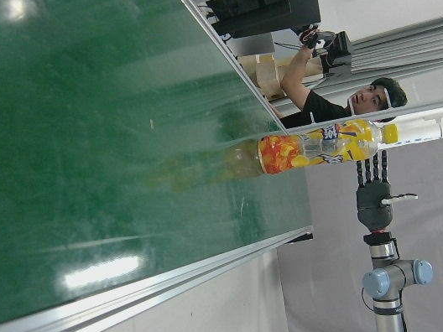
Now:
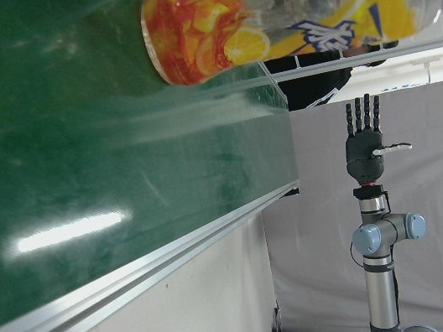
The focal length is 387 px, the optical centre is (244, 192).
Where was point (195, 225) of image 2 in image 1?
[226, 248]
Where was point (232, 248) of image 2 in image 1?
[249, 288]
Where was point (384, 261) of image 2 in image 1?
[393, 305]
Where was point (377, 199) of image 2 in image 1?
[386, 246]
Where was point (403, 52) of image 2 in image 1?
[411, 110]
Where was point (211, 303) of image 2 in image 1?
out of view
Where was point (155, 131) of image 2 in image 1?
[203, 178]
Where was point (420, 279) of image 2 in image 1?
[433, 327]
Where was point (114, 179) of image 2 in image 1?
[181, 208]
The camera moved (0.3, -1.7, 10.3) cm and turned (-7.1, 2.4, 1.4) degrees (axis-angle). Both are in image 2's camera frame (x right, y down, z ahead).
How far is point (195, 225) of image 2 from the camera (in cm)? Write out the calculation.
Match in image 1: (226, 248)
Lens distortion: small
Without the rotation = (226, 248) rotated by (7.1, -2.4, -1.4) degrees = (211, 200)
Parallax in y = 200 - 225 = -25 px
Pixels from centre = 200 - 192 = 8 px
Depth = (focal length · move down - pixels from centre · move ahead) / parallax = (387 · (-1.7) - 8 · 10.3) / (-25) = (-657.9 - 82.4) / (-25) = -740.3 / (-25) = 29.6 cm
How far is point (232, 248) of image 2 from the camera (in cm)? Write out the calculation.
Match in image 1: (249, 288)
Lens distortion: small
Without the rotation = (249, 288) rotated by (7.1, -2.4, -1.4) degrees = (235, 238)
Parallax in y = 238 - 248 = -10 px
Pixels from centre = 238 - 192 = 46 px
Depth = (focal length · move down - pixels from centre · move ahead) / parallax = (387 · (-1.7) - 46 · 10.3) / (-10) = (-657.9 - 473.8) / (-10) = -1131.7 / (-10) = 113.2 cm
